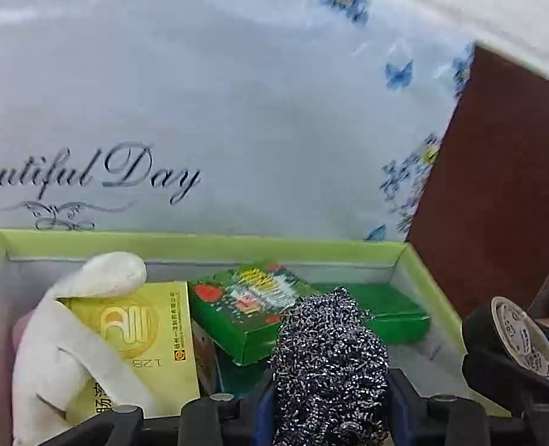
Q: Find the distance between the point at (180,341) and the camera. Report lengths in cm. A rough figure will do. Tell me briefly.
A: That's 21 centimetres.
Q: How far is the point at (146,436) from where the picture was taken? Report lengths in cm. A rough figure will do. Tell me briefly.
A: It's 9 centimetres away.
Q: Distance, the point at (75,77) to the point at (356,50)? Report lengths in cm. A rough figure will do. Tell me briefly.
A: 15 centimetres
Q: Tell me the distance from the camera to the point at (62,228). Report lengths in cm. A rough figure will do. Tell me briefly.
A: Looks like 25 centimetres.
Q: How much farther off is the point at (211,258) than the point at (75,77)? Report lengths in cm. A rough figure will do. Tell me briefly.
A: Around 7 centimetres deeper.
